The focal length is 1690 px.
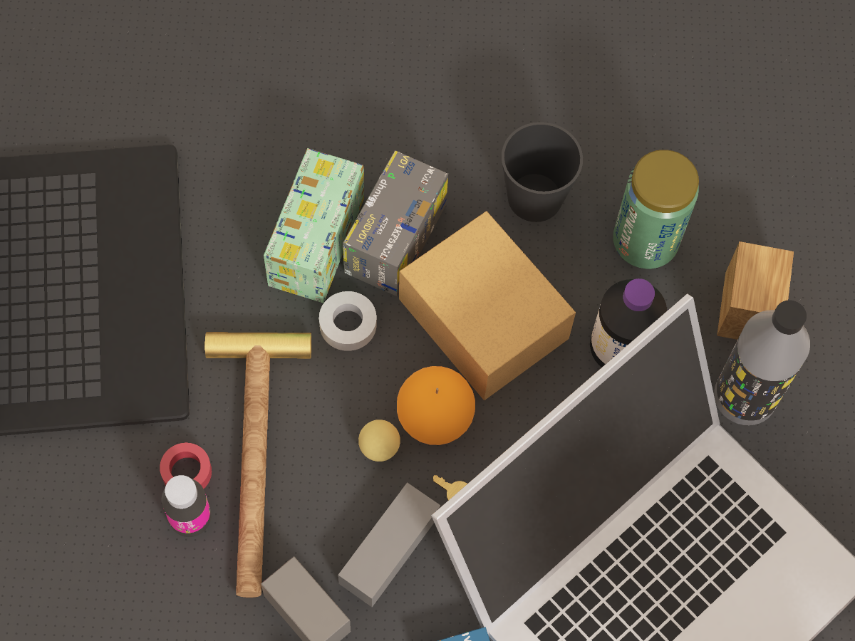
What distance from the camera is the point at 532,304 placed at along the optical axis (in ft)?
5.735

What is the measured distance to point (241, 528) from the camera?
1698 millimetres

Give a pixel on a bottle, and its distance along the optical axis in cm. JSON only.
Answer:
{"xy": [186, 506], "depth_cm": 164.6}

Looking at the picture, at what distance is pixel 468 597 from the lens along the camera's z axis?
5.351 feet

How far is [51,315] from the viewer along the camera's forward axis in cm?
179.4

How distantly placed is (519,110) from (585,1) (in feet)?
0.552

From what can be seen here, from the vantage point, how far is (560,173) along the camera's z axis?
6.106 feet

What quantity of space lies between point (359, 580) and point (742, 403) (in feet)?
1.410

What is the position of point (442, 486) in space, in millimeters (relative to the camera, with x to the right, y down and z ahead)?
(15, 170, 1741)

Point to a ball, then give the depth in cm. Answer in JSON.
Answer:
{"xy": [379, 440], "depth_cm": 171.8}

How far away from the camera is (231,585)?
5.568 ft

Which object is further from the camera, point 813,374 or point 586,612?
point 813,374

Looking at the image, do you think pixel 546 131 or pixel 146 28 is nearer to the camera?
pixel 546 131

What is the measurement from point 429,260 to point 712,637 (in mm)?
478

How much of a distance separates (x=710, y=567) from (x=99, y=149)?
0.807m

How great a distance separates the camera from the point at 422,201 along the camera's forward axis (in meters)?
1.788

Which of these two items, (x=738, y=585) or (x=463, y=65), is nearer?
(x=738, y=585)

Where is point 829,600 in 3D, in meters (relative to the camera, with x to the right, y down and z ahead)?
(0.402, 0.280, 1.694)

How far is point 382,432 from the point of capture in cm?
172.0
